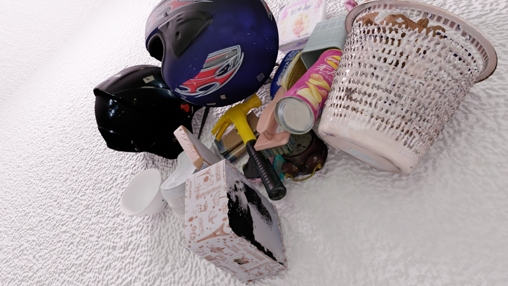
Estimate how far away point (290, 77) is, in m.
0.771
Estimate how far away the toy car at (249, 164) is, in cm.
73.2
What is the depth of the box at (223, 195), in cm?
62.3
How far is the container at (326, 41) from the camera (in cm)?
77.2
